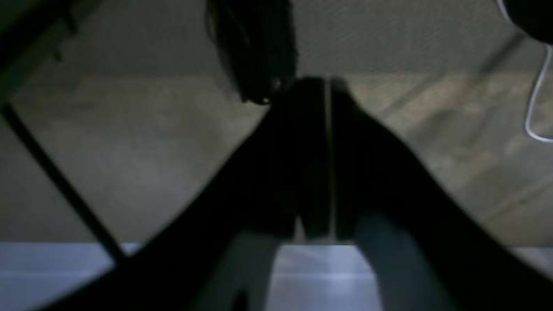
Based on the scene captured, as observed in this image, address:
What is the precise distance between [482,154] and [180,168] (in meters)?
0.705

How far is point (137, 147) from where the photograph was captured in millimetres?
913

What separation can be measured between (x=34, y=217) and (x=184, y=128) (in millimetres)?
673

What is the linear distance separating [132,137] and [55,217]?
0.516 meters

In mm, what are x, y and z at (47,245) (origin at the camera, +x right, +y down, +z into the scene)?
(-765, 301, 1425)

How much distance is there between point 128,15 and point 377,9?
41.5 cm

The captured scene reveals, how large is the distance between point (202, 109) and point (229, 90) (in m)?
0.082

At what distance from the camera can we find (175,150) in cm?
91.1

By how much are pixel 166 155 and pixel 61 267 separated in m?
0.747

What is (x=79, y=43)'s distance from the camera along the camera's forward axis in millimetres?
724

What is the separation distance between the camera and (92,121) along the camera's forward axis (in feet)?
2.834

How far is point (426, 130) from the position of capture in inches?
31.03

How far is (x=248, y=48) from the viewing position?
60.1 centimetres

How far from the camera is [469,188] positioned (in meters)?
0.923

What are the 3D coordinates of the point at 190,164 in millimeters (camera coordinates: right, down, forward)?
(-198, 20, 942)

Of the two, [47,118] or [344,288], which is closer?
[47,118]

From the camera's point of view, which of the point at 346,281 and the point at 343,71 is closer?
the point at 343,71

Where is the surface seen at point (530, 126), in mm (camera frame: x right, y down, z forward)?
(539, -62, 754)

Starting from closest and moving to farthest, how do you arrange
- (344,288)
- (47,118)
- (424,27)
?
(424,27), (47,118), (344,288)

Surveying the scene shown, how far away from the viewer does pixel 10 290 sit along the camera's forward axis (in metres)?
1.390

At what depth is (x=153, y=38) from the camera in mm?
697

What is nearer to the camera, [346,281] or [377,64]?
[377,64]

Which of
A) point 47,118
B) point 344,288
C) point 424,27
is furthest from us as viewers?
point 344,288
